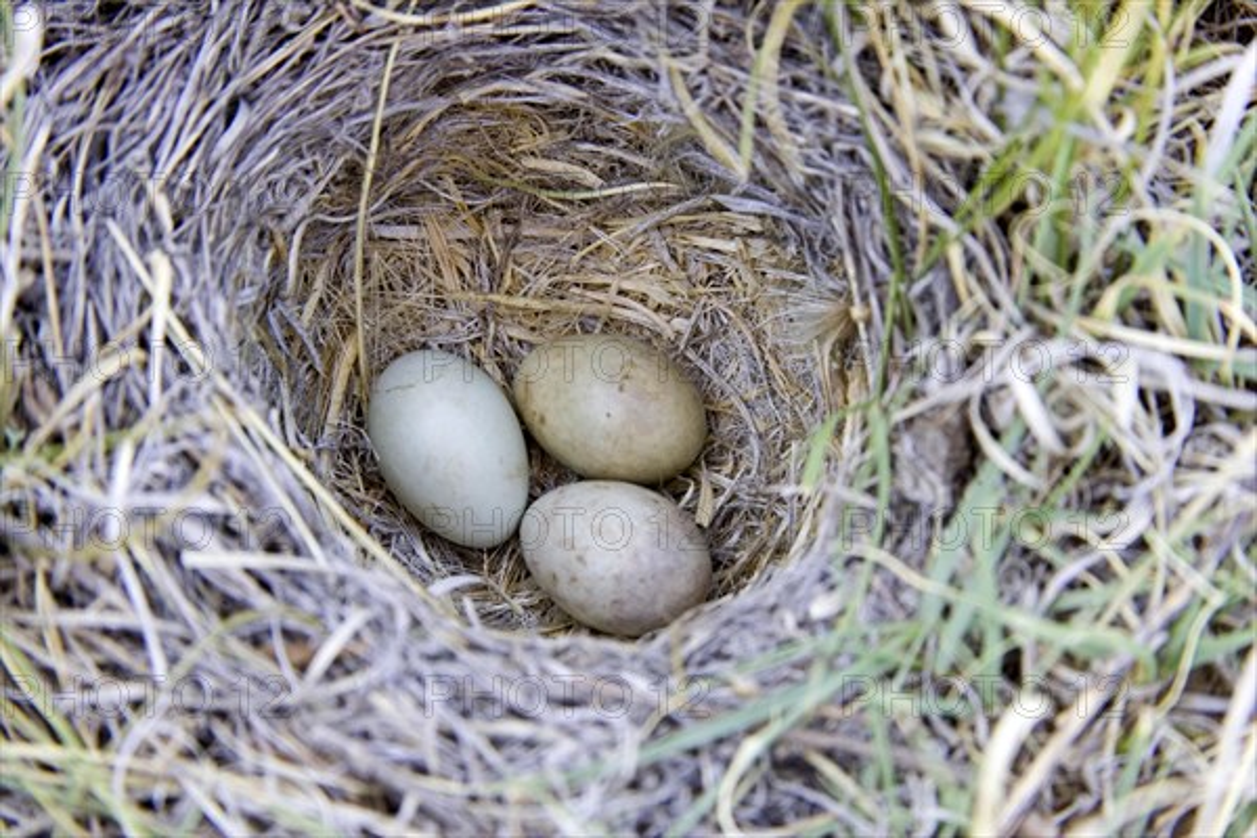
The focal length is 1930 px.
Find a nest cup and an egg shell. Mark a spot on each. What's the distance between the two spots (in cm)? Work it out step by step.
Nest cup: pixel (526, 273), depth ≈ 22.8 cm
Egg shell: pixel (449, 447), depth ≈ 21.3 cm
Difference across the image ≈ 2.2 cm
Depth difference = 22.8 − 21.3 = 1.5 cm
Total distance = √(difference across the image² + depth difference²) = √(2.2² + 1.5²) = 2.7 cm
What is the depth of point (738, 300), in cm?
22.1
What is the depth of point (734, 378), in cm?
22.3
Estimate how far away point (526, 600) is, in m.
0.219
